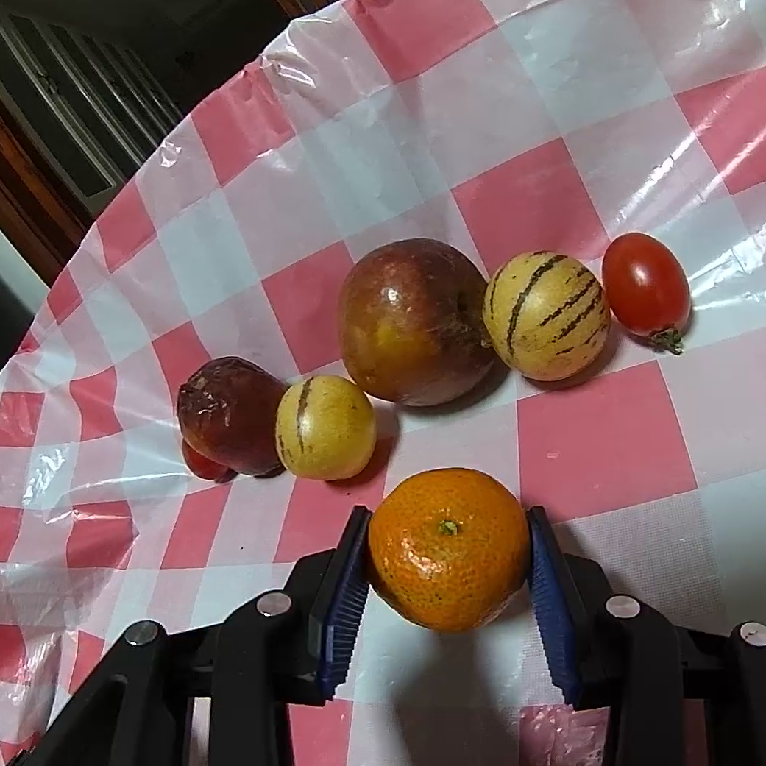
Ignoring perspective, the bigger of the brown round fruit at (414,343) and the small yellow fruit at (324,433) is the brown round fruit.
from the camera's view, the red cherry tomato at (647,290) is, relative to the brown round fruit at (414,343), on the right.
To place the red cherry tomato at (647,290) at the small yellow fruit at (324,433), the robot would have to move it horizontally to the left in the image.
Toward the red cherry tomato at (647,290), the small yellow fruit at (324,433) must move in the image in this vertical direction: up.
